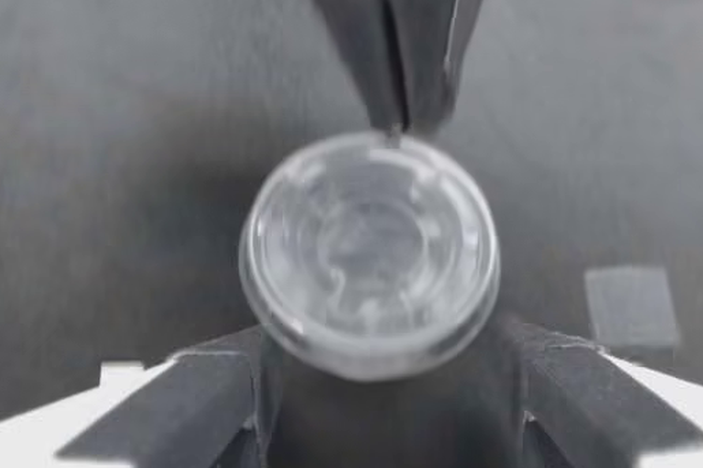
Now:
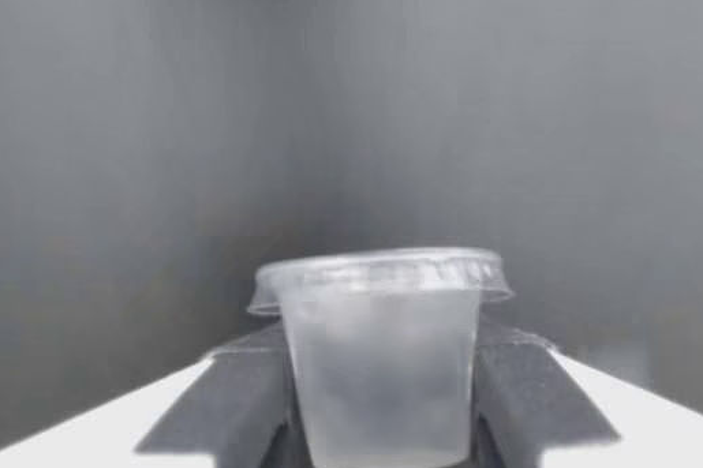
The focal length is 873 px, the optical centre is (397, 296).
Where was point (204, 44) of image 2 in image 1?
out of view
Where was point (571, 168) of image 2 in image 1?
[588, 50]
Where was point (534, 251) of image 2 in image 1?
[541, 144]
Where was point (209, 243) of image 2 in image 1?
[150, 116]
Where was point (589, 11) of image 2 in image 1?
out of view
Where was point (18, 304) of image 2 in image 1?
out of view
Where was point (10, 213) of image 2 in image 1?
out of view
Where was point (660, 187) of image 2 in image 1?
[692, 77]
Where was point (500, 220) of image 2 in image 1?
[502, 106]
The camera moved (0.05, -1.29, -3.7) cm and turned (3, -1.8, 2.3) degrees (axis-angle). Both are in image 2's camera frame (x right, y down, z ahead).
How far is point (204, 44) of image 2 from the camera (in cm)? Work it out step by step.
In image 1: out of view, so can't triangulate
Depth by eye ≈ 25.1 cm
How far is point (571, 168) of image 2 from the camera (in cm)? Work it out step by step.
In image 1: (588, 50)
Lens distortion: small
Without the rotation = (588, 50) rotated by (-3, 1.8, -2.3) degrees = (605, 89)
Parallax in y = 89 - 168 = -79 px
Pixels from centre = 89 - 296 = -207 px
Depth = (focal length * move down - pixels from centre * move ahead) / parallax = (873 * (-1.29) - (-207) * (-3.7)) / (-79) = (-1126.17 - 765.9) / (-79) = -1892.07 / (-79) = 24.0 cm
